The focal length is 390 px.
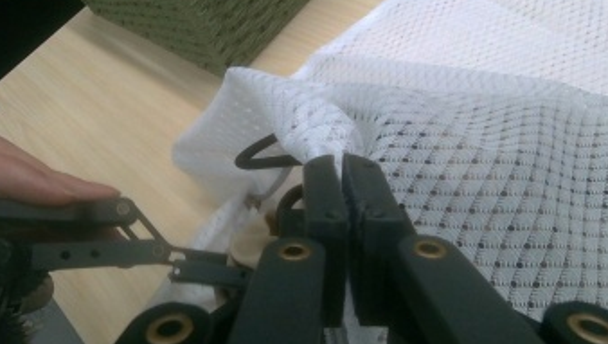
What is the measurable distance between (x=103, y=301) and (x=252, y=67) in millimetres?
226

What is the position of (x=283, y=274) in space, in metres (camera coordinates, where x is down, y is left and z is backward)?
(0.017, 0.003, -0.065)

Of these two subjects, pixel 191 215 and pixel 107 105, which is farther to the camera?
pixel 107 105

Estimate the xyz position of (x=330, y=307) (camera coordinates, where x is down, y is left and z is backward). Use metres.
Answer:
(0.027, -0.005, -0.080)

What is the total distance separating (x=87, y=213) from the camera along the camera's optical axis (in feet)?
0.503

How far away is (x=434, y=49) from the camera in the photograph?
1.018 feet

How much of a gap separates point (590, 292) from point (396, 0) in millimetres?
276

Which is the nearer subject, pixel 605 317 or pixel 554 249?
pixel 605 317

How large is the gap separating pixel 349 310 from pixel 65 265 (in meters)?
0.117

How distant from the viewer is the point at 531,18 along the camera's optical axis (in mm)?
302

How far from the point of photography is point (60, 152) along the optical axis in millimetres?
365

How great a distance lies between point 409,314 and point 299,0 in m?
0.353

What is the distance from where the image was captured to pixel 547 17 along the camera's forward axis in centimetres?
29.9

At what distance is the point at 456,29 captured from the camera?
315 mm

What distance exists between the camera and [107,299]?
0.286 metres

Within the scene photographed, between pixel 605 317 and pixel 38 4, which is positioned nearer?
pixel 605 317

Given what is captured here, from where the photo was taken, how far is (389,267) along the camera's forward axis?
0.076m

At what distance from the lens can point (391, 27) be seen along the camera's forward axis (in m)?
0.332

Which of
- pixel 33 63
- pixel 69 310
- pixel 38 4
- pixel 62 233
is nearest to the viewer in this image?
pixel 62 233

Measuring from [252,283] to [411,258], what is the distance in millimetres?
27

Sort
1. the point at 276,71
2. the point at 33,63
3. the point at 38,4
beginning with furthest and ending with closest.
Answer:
1. the point at 38,4
2. the point at 33,63
3. the point at 276,71

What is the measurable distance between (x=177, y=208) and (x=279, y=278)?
25.9cm

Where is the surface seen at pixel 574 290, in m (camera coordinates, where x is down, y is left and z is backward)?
(0.048, -0.110, -0.160)
